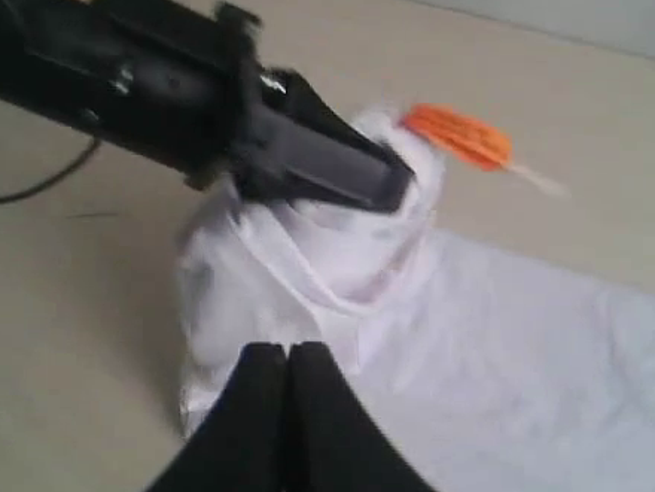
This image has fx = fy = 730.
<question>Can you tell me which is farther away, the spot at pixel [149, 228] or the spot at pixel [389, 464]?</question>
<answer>spot at pixel [149, 228]</answer>
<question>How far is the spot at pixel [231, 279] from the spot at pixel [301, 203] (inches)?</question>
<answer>2.3</answer>
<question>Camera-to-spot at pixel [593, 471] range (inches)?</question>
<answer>17.2</answer>
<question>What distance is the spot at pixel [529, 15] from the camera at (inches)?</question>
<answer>25.6</answer>
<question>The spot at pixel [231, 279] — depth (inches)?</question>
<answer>13.7</answer>
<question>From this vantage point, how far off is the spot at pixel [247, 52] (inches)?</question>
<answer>10.7</answer>
